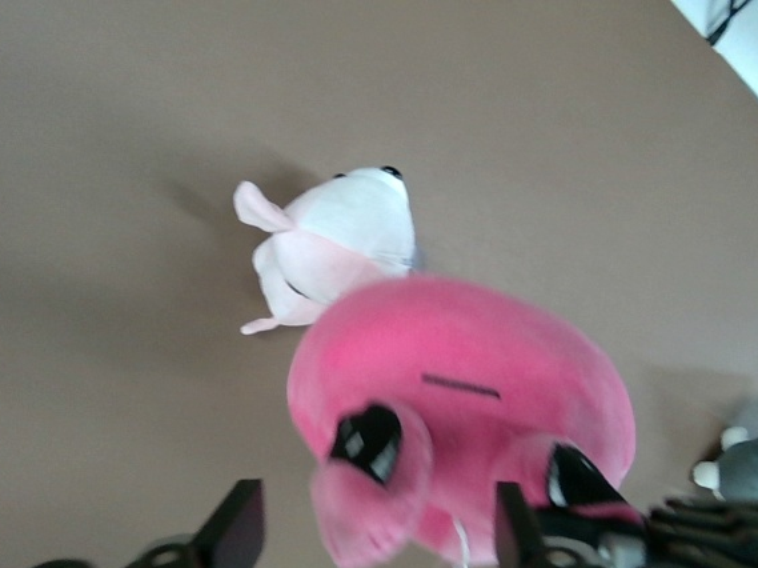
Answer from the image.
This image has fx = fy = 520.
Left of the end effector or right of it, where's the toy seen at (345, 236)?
Left.
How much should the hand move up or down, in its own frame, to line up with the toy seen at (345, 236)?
10.5cm up.
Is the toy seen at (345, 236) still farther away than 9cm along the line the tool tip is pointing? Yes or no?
Yes.
